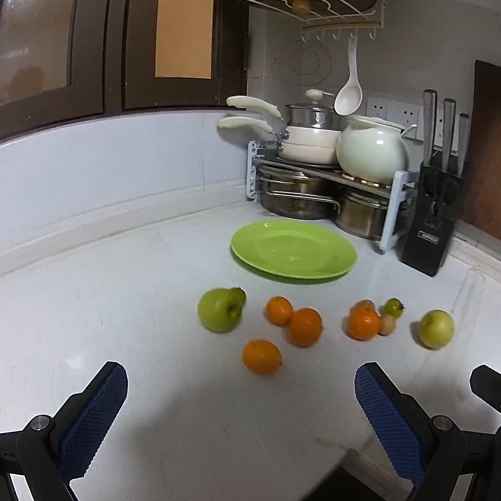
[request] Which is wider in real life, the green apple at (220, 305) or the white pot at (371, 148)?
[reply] The white pot
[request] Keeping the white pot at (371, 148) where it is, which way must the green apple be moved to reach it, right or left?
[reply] Right
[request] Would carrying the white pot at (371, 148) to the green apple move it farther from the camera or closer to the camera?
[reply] Closer
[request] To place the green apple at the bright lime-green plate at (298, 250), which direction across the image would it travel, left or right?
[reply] Right
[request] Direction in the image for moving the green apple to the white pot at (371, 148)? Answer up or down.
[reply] Up
